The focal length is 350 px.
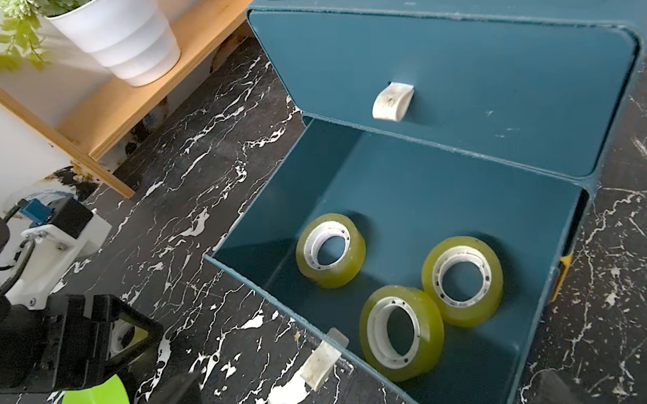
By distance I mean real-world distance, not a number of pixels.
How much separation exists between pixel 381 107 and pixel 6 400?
20.05 inches

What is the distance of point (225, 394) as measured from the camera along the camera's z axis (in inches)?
13.09

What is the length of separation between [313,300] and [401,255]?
7.2 centimetres

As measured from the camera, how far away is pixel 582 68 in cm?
11.0

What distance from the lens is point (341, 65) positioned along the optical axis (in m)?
0.190

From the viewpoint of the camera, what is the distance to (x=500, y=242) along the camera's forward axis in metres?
0.217

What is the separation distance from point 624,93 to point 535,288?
124mm

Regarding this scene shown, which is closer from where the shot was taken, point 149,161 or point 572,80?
point 572,80

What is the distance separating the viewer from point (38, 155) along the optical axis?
0.605m

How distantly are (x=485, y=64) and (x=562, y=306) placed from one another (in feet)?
0.698

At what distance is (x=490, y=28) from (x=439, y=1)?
0.029 metres

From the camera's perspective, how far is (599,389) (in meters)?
0.220

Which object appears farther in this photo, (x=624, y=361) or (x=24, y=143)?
(x=24, y=143)

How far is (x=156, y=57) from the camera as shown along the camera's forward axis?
1.773ft

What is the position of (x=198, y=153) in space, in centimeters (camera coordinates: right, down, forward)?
(-17.9, -6.7, 55.0)

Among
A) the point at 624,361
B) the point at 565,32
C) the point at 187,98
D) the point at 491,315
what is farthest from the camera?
the point at 187,98

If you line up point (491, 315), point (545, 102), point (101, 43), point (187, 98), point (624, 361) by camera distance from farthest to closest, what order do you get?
point (187, 98)
point (101, 43)
point (624, 361)
point (491, 315)
point (545, 102)

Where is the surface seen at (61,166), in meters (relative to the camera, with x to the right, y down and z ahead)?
(-0.414, -0.056, 0.631)

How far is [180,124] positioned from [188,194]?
0.164 m

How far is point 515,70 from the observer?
0.128 meters

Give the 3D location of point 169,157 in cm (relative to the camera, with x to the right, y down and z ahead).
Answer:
(-22.8, -6.4, 57.3)

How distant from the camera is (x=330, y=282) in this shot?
10.00 inches

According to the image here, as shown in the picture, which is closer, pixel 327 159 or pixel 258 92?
pixel 327 159
